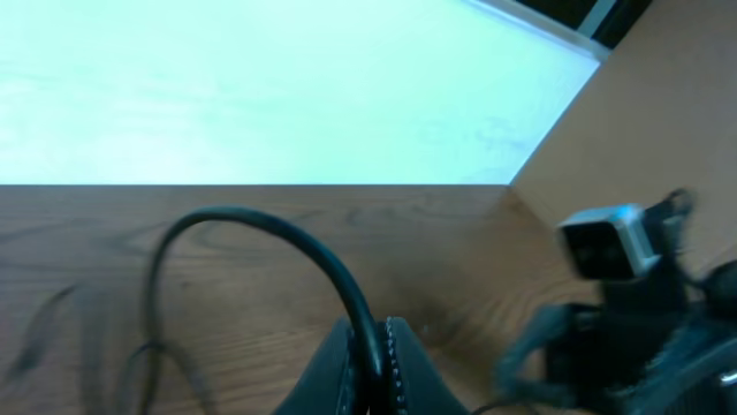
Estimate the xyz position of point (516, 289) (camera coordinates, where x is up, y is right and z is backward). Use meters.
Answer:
(-0.150, 0.265, -0.683)

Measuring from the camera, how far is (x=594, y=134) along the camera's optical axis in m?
0.833

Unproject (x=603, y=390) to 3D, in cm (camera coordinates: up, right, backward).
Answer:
(-11.2, 14.3, -22.8)

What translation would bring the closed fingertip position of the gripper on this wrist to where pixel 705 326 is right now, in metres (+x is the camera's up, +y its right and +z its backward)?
(-0.027, 0.172, -0.094)

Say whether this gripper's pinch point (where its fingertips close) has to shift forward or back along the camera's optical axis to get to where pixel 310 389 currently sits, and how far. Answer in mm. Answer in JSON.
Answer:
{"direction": "back", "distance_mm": 34}

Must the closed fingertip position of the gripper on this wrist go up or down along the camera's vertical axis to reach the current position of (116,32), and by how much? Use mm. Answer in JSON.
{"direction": "up", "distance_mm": 215}

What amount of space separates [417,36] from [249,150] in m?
0.305

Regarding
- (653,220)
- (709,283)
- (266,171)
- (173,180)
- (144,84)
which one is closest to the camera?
(653,220)

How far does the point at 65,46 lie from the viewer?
0.371m

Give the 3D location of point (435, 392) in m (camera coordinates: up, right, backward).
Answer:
(-0.030, 0.010, -0.061)

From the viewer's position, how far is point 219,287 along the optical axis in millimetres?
445

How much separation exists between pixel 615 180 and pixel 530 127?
215 millimetres

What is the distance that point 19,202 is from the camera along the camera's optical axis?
42.0 centimetres

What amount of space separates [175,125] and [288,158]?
0.174 metres

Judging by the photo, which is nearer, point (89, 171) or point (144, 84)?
point (144, 84)

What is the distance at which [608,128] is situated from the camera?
80.8 centimetres

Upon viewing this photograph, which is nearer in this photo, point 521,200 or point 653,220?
point 653,220

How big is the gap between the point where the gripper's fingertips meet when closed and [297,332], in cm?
37.6

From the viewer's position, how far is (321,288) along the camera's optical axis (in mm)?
505

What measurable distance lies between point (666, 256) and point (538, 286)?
1.752 ft

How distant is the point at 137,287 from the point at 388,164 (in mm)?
467

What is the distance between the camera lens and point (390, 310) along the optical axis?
52.7 centimetres

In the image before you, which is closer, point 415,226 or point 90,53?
point 90,53

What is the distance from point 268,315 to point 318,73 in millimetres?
331

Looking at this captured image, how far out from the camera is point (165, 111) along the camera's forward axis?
460 millimetres

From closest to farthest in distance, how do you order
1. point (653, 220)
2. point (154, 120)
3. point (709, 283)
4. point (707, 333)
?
point (707, 333)
point (653, 220)
point (709, 283)
point (154, 120)

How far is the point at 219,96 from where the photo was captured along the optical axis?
480 millimetres
